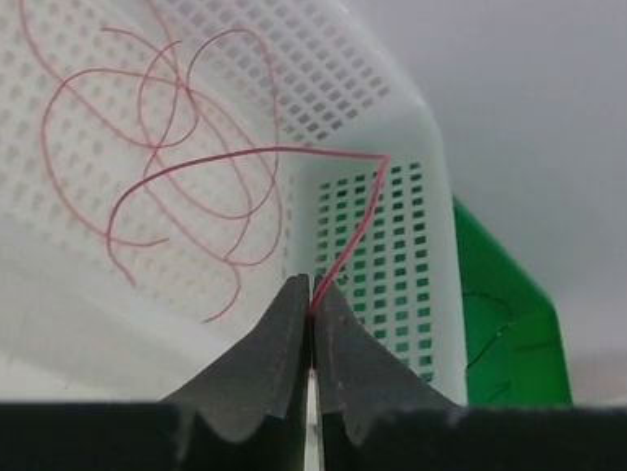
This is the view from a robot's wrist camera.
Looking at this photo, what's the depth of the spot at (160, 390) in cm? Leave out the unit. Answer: 31.6
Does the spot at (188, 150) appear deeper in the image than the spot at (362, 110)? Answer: No
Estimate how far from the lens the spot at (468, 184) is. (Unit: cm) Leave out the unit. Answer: 56.8
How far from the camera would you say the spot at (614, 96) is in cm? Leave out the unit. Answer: 47.3
